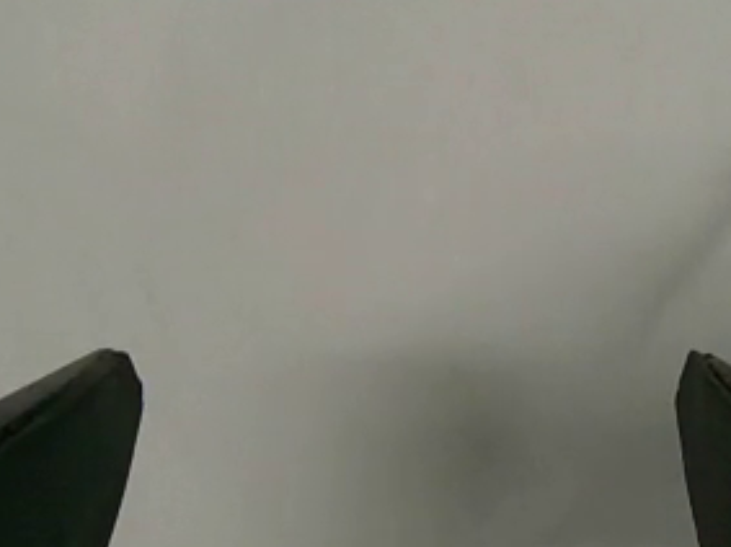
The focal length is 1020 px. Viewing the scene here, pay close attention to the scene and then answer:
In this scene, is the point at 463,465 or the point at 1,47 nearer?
the point at 463,465

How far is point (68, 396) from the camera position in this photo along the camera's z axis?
0.127m

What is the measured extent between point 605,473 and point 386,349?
0.063 metres

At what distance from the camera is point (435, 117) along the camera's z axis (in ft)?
0.821

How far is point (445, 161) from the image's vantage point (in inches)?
9.86

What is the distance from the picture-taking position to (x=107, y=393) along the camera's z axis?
14.0 cm

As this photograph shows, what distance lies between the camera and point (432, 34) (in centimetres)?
24.8

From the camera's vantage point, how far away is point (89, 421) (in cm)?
13.4

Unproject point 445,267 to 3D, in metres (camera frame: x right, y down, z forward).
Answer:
(0.020, -0.002, 0.253)

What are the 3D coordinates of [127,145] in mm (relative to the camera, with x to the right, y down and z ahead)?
(-62, -34, 274)

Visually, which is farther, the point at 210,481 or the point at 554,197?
the point at 210,481

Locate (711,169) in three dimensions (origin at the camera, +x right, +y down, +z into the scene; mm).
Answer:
(82, -25, 232)

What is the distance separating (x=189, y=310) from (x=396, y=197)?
0.065m

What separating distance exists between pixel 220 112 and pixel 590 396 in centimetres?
11.9

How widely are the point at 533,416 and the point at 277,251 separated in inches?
3.07

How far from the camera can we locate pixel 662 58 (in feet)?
0.764

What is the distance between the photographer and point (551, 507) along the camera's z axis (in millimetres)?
252

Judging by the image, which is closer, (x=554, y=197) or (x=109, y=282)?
(x=554, y=197)

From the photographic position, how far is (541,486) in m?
0.252

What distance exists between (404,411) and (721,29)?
12.2 centimetres

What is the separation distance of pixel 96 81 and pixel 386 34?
0.080m
